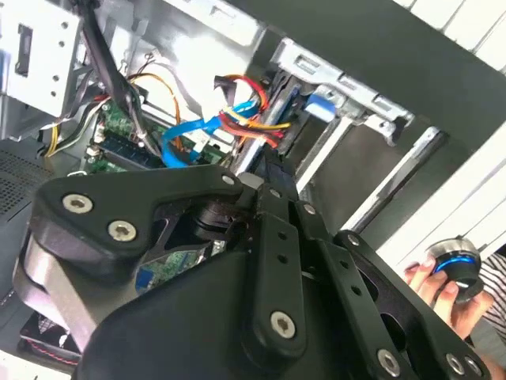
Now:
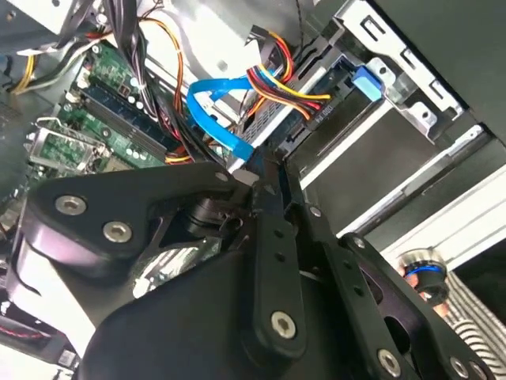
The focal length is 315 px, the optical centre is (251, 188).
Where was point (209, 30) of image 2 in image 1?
[197, 71]
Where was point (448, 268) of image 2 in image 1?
[482, 256]
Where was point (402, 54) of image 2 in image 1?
[339, 80]
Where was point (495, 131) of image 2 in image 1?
[446, 130]
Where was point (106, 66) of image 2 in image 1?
[116, 120]
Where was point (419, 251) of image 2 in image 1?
[448, 241]
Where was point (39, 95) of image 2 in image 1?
[68, 153]
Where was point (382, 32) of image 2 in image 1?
[315, 66]
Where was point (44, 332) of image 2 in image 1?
hidden
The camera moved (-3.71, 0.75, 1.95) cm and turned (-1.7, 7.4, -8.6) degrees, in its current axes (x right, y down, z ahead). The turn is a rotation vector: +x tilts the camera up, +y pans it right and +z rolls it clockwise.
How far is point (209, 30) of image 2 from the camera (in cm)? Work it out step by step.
Same point in image 1: (197, 71)
Lens distortion: small
Corrected for the turn = (197, 71) rotated by (1.7, -7.4, 8.6) degrees = (173, 47)
Disparity in x = 173 - 209 = -36 px
Pixels from centre = 173 - 251 = -78 px
Depth = (focal length * move right - pixels from centre * move ahead) / disparity = (315 * (-3.71) - (-78) * 1.95) / (-36) = (-1168.65 - (-152.1)) / (-36) = -1016.55 / (-36) = 28.2 cm
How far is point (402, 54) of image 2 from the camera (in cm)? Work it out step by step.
Same point in image 1: (339, 80)
Lens distortion: small
Corrected for the turn = (339, 80) rotated by (1.7, -7.4, 8.6) degrees = (313, 84)
Disparity in x = 313 - 402 = -89 px
Pixels from centre = 313 - 251 = 62 px
Depth = (focal length * move right - pixels from centre * move ahead) / disparity = (315 * (-3.71) - 62 * 1.95) / (-89) = (-1168.65 - 120.9) / (-89) = -1289.55 / (-89) = 14.5 cm
